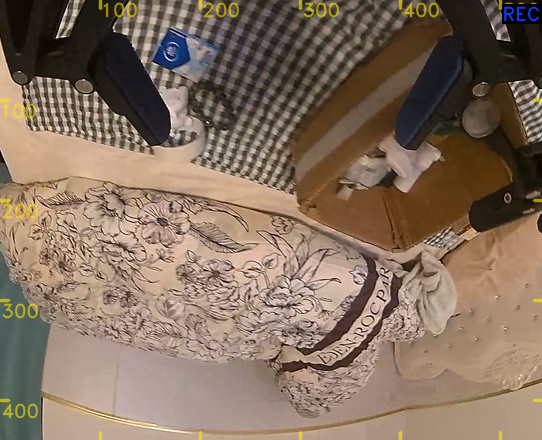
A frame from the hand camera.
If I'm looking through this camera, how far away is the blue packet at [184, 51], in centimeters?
27.2 centimetres.
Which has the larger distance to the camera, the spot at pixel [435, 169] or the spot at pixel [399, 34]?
The spot at pixel [435, 169].
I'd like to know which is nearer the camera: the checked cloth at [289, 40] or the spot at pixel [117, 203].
The checked cloth at [289, 40].
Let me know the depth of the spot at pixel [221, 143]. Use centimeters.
42.9 centimetres.
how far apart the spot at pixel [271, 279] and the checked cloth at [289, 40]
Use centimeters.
43.0 centimetres.
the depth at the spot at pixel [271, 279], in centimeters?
53.9 centimetres.
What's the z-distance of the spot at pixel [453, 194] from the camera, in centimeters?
35.5 centimetres.
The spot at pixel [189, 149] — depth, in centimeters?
34.9 centimetres.
